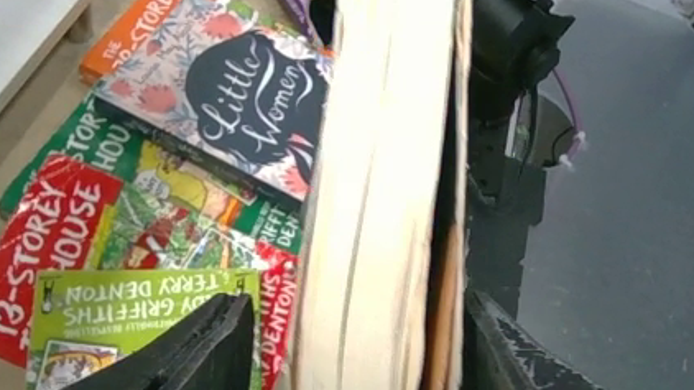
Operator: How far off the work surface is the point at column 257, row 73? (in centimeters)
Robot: 5.3
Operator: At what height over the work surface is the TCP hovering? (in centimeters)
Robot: 33.3
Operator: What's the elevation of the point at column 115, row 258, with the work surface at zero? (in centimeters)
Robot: 3.7
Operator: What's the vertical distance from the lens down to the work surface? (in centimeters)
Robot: 46.6
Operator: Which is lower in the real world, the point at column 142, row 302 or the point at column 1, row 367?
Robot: point at column 1, row 367
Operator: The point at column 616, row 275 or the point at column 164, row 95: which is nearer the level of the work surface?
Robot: point at column 616, row 275
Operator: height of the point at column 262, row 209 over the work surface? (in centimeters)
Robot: 2.3
